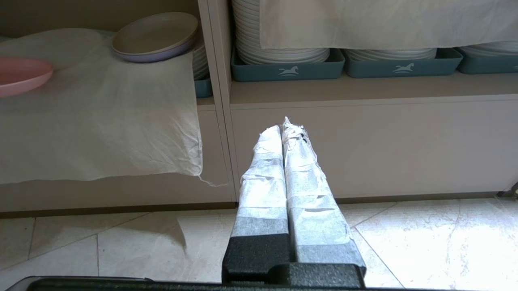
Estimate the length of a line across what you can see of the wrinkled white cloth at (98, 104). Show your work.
Real size ≈ 36.4 cm
Endpoints: (95, 31), (101, 177)
Size in pixels = √((101 − 95)² + (177 − 31)²) = 146 px
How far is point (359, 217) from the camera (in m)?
0.78
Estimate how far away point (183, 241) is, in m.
0.75
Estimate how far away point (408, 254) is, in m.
0.70
